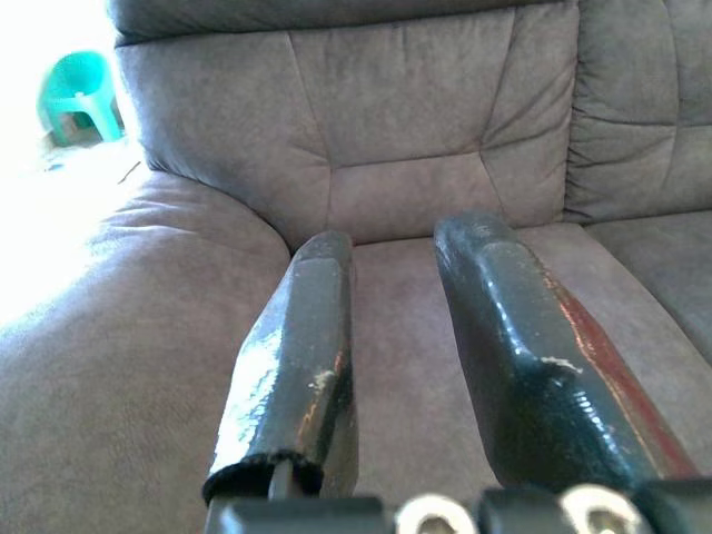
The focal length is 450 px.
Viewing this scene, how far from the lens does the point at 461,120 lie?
2.070 ft

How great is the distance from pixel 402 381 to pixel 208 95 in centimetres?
45.4

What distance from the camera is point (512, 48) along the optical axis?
61.7 centimetres

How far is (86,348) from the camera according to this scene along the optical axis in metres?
0.369

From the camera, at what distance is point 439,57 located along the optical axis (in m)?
0.609

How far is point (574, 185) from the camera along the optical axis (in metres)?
0.689

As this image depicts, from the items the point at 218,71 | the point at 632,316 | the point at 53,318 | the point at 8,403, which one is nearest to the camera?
the point at 8,403

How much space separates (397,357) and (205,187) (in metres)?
0.375

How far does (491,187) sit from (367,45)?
0.268m

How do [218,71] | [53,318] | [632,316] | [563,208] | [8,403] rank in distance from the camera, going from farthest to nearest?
[563,208] → [218,71] → [632,316] → [53,318] → [8,403]

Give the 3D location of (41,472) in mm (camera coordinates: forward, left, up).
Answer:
(290, 208, -141)

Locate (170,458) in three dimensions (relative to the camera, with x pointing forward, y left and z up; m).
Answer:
(0.331, 0.140, -0.151)

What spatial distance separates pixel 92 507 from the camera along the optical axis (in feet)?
0.939

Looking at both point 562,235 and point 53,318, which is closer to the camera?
point 53,318

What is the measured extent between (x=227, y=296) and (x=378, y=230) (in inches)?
10.30

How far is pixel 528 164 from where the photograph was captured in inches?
26.11

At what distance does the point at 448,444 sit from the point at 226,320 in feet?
0.825

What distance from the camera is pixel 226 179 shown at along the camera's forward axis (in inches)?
24.83

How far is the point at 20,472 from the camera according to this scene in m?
0.288

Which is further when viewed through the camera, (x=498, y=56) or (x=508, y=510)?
(x=498, y=56)

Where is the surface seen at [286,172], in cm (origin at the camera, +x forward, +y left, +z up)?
(62.9, 9.9, 12.2)

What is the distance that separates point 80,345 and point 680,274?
67.3 cm

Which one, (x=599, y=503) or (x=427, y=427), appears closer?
(x=599, y=503)
